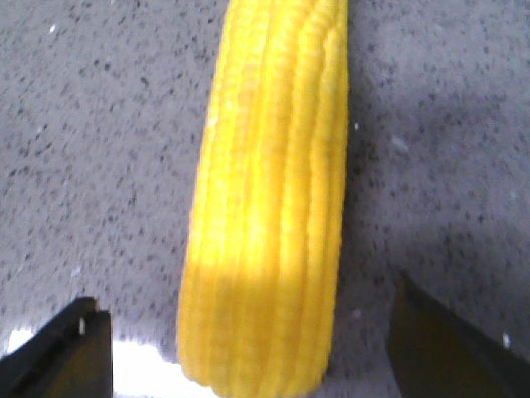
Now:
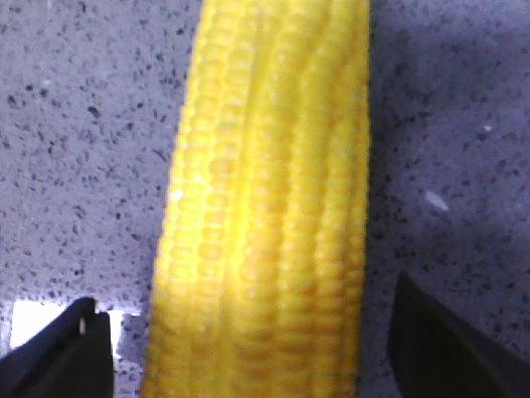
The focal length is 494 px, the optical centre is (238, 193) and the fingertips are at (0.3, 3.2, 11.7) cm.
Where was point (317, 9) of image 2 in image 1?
out of view
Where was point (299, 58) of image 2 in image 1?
[299, 21]
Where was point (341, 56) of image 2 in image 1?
[328, 22]
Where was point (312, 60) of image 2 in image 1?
[308, 23]
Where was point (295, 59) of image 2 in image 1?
[296, 22]
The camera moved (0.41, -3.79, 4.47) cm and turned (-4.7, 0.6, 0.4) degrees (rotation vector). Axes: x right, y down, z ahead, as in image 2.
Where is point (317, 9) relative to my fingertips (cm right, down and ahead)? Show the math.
Same point in image 1: out of view, so can't triangulate
Depth ≈ 11.1 cm
Right of the camera = (x − centre x) × depth / focal length = (317 − 238) × 11.1 / 494 = 1.8 cm
Down from the camera = (y − centre y) × depth / focal length = (9 − 193) × 11.1 / 494 = -4.1 cm
From the fingertips = (right, down, depth) − fingertips = (1.8, -4.1, 11.1) − (0.3, 3.2, 11.7) = (1.5, -7.3, -0.6) cm
Would the fingertips close on that exact spot? no
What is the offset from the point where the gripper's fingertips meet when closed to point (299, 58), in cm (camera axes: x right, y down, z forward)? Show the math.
Same point in image 1: (299, 21)
Lens distortion: small
Corrected for the turn = (299, 21) rotated by (4.7, -0.6, -0.4) degrees = (294, -26)
Shift in y = -26 − 58 = -84 px
Pixels from centre = -26 − 193 = -219 px
Depth = (focal length × move down − pixels from centre × move ahead) / shift = (494 × (-3.79) − (-219) × 4.47) / (-84) = (-1872.26 − (-978.93)) / (-84) = -893.33 / (-84) = 10.6 cm
Right of the camera = (x − centre x) × depth / focal length = (299 − 238) × 10.6 / 494 = 1.3 cm
Down from the camera = (y − centre y) × depth / focal length = (58 − 193) × 10.6 / 494 = -2.9 cm
From the fingertips = (right, down, depth) − fingertips = (1.3, -2.9, 10.6) − (0.3, 3.2, 11.7) = (1.0, -6.1, -1.1) cm
Would the fingertips close on that exact spot? no
